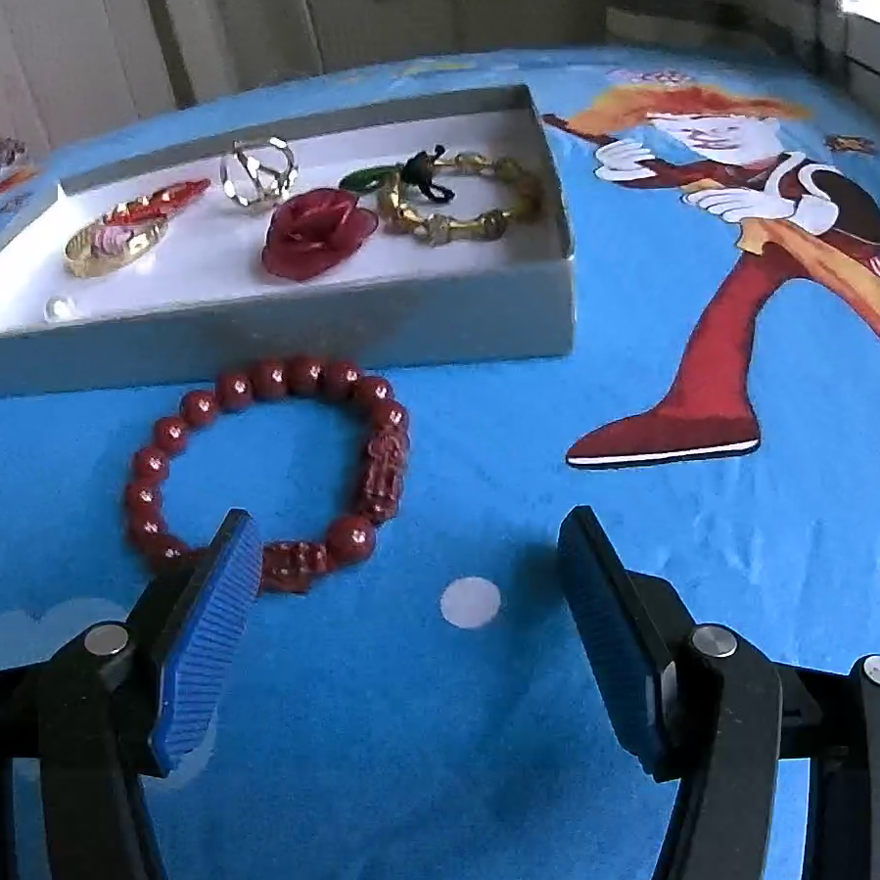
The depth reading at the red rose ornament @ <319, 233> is 8.6 inches.
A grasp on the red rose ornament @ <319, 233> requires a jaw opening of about 1.8 inches.
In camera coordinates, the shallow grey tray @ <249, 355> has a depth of 7.2 inches.
